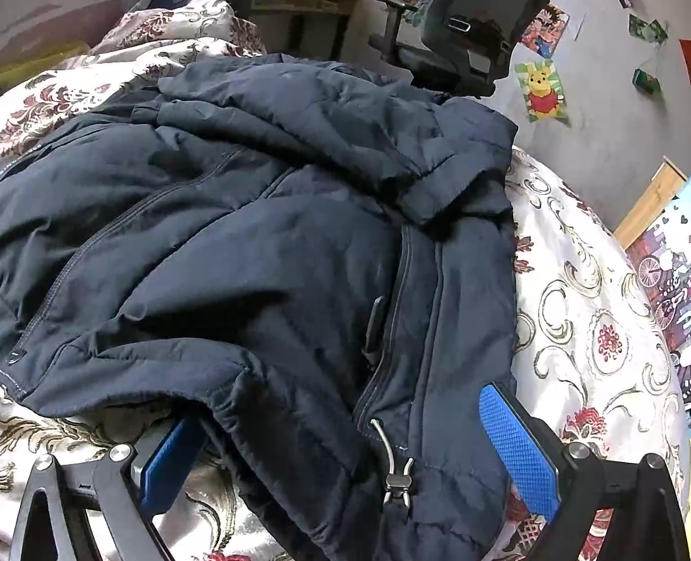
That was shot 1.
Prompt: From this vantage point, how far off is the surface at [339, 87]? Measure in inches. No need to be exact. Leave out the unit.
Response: 12

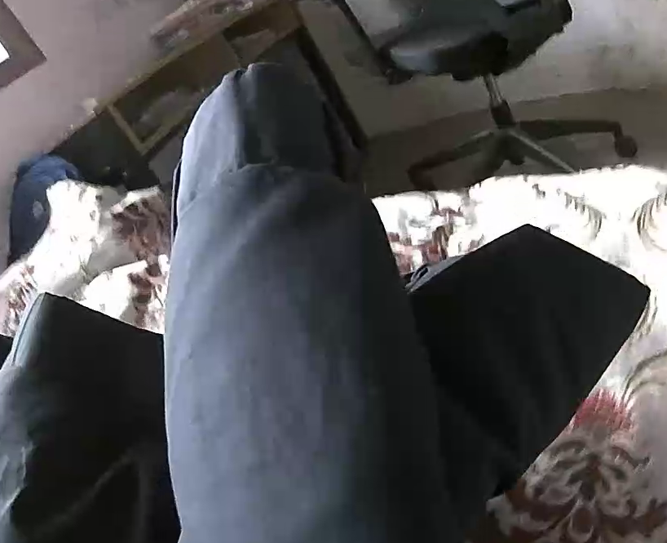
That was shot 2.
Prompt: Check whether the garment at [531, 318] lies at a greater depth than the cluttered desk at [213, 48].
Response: No

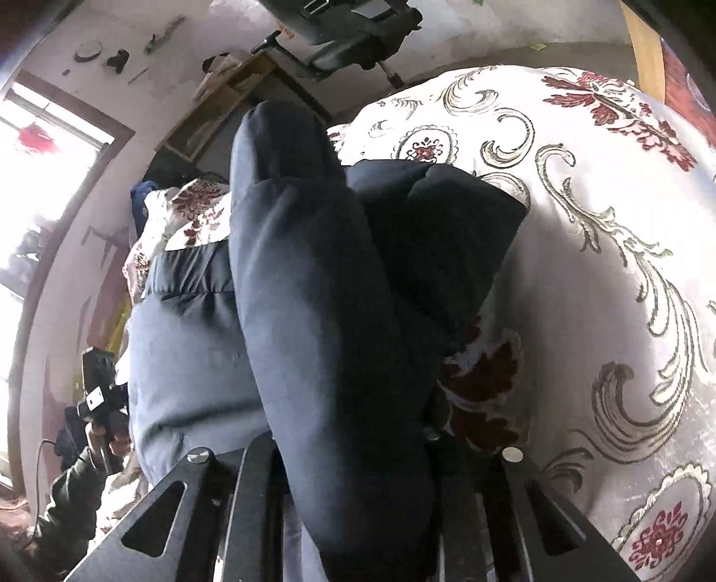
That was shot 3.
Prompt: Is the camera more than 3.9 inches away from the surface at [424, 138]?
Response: Yes

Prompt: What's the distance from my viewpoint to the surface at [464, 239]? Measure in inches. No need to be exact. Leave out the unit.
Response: 4

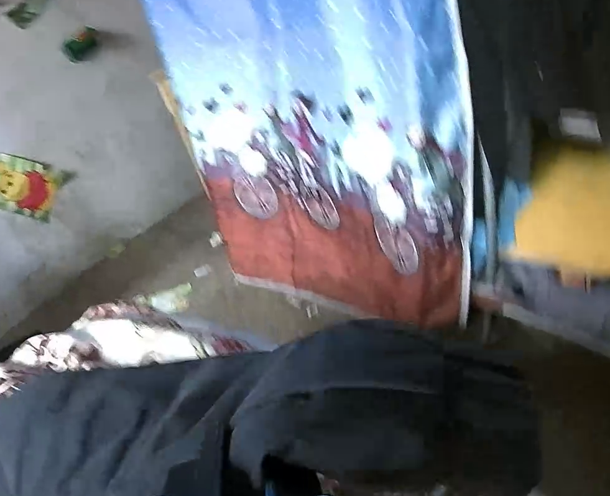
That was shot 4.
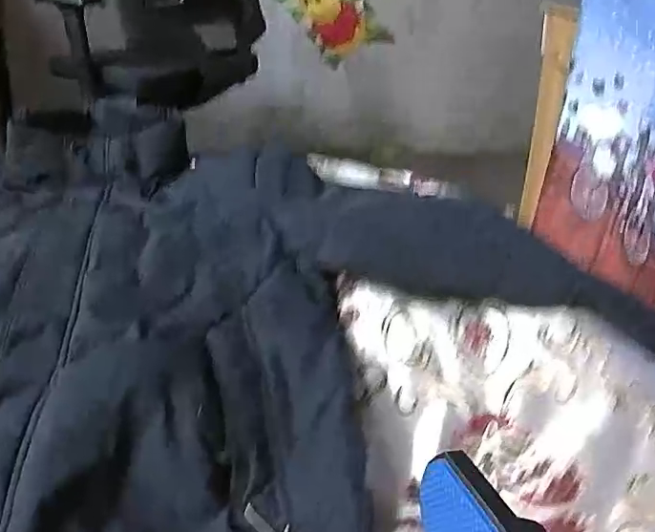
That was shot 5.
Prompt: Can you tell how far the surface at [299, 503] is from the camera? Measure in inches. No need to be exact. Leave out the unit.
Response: 14

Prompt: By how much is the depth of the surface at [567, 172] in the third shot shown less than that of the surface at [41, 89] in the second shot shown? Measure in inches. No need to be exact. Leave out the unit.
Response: 41

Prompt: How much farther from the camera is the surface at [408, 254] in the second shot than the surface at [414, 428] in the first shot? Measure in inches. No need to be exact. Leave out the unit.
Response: 12

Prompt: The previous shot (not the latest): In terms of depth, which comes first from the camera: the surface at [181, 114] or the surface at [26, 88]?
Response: surface at [181, 114]

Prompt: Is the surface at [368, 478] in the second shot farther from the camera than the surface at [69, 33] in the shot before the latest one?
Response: No

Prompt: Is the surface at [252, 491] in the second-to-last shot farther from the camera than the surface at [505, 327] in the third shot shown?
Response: No

